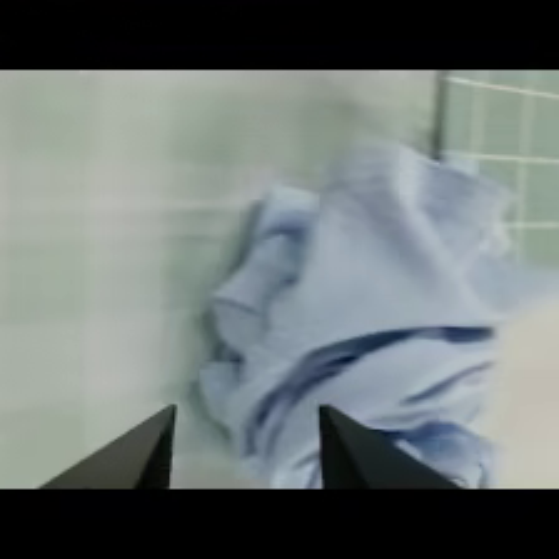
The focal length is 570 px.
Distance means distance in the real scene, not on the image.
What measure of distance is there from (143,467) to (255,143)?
25.1 cm

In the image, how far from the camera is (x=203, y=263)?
338 mm

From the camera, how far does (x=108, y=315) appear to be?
12.30 inches

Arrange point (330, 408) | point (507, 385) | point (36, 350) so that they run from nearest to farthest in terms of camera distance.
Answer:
point (330, 408) → point (36, 350) → point (507, 385)

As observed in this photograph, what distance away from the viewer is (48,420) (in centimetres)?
29.8

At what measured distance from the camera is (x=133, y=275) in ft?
1.049

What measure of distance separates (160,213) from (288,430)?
0.143 metres

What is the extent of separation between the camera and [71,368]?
304 mm

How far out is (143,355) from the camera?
322mm

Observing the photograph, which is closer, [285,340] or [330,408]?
[330,408]

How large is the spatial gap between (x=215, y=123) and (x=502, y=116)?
0.244m

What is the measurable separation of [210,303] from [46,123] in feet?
0.432

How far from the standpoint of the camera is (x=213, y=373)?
330 millimetres

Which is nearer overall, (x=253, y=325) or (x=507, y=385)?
(x=253, y=325)

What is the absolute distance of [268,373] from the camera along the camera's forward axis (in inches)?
12.48

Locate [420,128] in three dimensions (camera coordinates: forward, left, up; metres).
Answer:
(0.410, -0.127, 0.130)

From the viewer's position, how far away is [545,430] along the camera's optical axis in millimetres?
472

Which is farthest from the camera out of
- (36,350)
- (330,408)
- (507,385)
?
(507,385)

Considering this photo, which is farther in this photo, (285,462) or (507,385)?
(507,385)

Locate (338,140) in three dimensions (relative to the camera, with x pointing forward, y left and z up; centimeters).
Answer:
(37.9, -6.3, 11.3)

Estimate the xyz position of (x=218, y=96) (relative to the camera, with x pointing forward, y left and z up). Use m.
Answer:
(0.342, 0.015, 0.128)

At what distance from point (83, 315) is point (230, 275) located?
9.0 centimetres
